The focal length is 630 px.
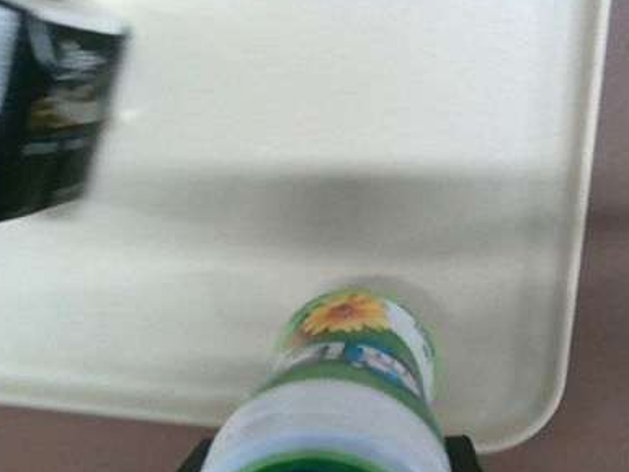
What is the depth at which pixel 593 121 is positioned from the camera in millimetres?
210

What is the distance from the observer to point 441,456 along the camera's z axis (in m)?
0.123

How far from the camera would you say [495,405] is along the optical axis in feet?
0.802

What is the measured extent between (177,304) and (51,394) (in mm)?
80

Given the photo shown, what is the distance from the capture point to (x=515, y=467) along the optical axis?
0.252 m

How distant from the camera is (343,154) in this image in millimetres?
236

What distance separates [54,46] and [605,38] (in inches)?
7.09

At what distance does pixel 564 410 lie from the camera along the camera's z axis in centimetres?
24.1

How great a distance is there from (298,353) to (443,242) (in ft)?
0.308

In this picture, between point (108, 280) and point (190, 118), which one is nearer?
point (190, 118)

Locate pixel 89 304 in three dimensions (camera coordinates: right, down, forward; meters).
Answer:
(-0.096, 0.029, 0.279)

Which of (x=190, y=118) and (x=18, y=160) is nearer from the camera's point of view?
(x=18, y=160)

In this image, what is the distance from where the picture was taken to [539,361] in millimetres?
236

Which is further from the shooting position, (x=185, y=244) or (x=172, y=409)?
(x=172, y=409)

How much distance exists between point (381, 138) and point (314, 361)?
0.359 ft

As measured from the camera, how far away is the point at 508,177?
0.731 feet

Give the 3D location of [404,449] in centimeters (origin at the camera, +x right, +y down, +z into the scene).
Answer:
(1.7, 4.0, 11.6)

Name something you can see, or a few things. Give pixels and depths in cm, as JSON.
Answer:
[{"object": "small black carton", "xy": [20, 103], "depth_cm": 20.6}, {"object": "large flat cream-beige plastic tray", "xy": [388, 97], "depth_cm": 22.7}]
